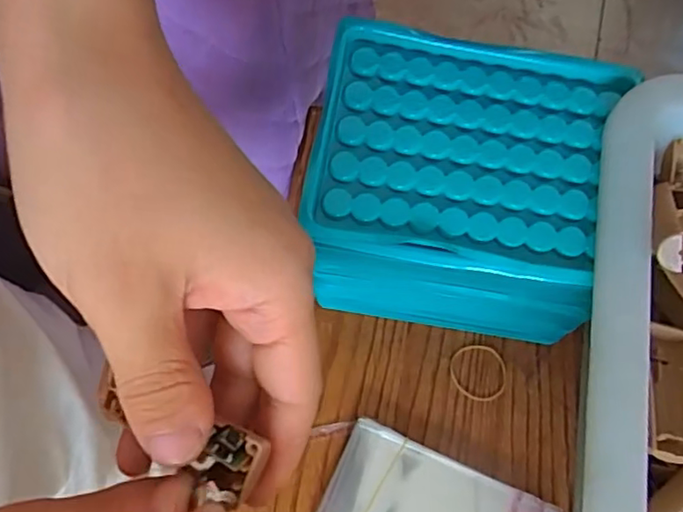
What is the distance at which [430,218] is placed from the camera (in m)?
0.236

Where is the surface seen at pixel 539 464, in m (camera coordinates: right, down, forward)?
(0.102, 0.108, 0.309)

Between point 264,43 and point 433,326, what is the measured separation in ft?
0.560

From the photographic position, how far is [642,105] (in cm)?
23.4

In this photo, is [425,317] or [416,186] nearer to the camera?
[416,186]

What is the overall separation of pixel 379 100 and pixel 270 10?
73 millimetres

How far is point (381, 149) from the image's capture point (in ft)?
0.798

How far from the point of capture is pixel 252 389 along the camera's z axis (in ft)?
0.553

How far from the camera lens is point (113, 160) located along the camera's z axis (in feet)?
0.419

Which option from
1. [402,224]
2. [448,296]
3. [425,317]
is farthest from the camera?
[425,317]

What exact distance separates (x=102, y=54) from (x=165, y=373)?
73 millimetres

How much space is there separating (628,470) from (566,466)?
0.122 m

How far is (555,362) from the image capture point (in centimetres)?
32.8

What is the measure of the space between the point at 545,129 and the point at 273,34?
133mm

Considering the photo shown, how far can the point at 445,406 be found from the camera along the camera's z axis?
1.057 feet

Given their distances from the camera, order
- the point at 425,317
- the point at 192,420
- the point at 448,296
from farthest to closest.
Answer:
the point at 425,317
the point at 448,296
the point at 192,420

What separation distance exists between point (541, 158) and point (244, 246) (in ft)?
0.480

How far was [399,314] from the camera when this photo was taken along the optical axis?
32.2 cm

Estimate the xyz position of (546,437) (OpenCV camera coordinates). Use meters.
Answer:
(0.108, 0.095, 0.315)

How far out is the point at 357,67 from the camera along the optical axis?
250 millimetres

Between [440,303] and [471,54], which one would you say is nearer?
[471,54]

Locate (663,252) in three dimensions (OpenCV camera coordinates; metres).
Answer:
(0.112, -0.001, 0.210)

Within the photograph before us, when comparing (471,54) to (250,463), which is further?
(471,54)
